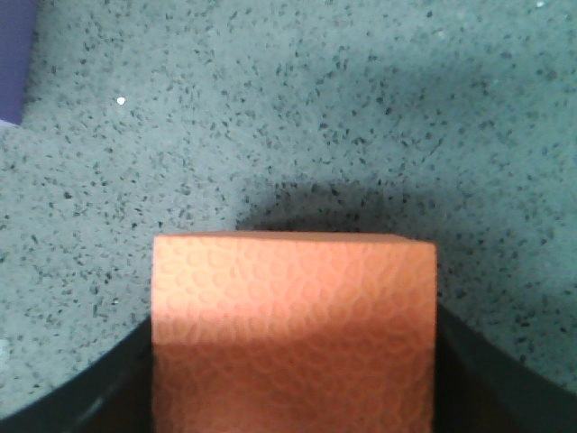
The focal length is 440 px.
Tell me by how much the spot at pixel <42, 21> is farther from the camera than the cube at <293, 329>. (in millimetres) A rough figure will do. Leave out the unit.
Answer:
99
